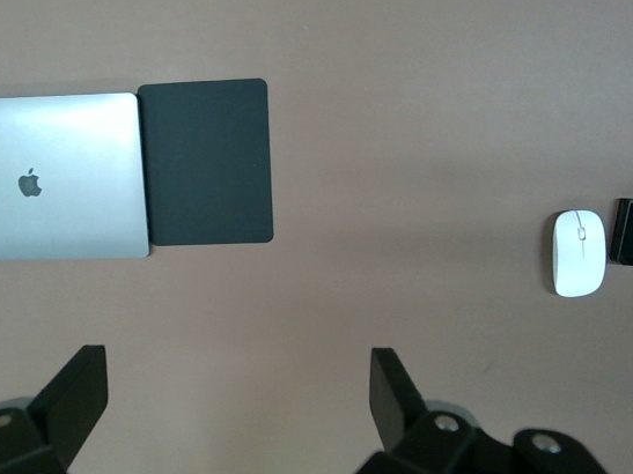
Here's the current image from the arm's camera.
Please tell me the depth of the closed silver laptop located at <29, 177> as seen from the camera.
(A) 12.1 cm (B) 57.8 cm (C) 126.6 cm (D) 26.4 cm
(B) 57.8 cm
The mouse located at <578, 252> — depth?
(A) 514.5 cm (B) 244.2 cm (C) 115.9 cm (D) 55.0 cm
(D) 55.0 cm
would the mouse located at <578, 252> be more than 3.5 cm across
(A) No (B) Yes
(B) Yes
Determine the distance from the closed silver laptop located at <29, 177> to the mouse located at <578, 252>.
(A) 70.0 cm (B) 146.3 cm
(A) 70.0 cm
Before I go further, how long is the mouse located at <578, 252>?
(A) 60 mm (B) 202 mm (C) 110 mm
(C) 110 mm
